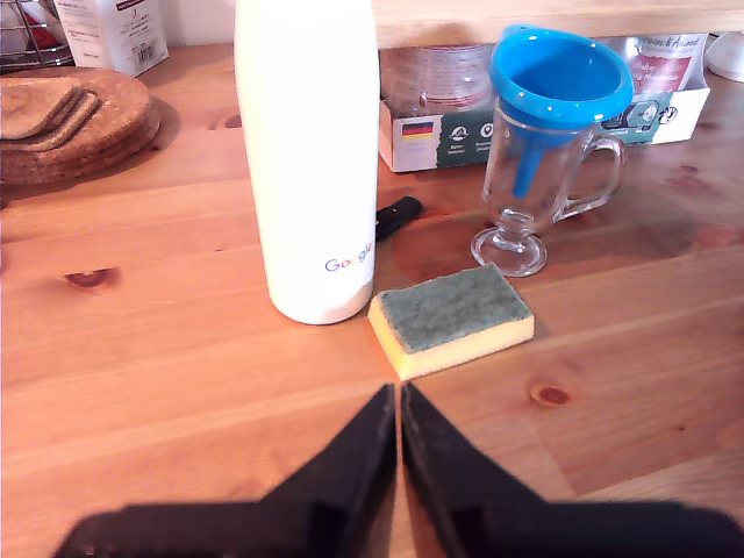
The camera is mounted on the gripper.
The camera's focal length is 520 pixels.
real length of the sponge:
8.6 cm
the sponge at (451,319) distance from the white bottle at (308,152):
12.1 cm
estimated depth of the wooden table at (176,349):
31.4 cm
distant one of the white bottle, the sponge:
the sponge
